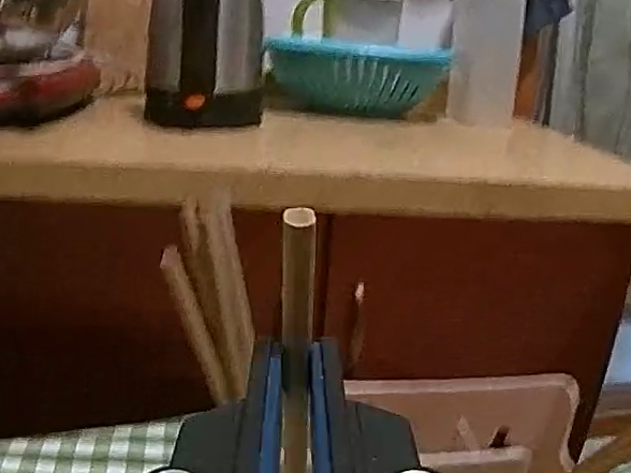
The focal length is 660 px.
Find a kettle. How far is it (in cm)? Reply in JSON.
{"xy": [207, 28], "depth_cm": 72.3}
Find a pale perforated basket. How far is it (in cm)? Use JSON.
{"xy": [470, 416], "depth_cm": 34.0}
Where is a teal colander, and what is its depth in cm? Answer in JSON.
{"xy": [357, 71], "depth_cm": 89.0}
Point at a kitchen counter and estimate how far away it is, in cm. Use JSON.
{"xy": [406, 162], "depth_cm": 67.4}
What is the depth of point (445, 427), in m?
0.340
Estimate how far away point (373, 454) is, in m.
0.087
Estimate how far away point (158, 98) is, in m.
0.768
